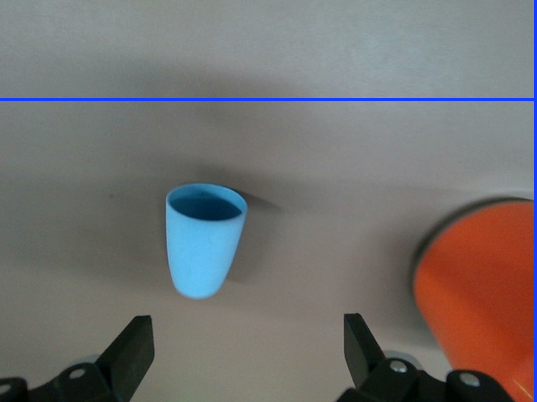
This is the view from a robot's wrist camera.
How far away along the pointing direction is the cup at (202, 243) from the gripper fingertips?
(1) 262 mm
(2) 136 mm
2

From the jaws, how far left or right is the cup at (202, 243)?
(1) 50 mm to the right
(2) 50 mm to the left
2

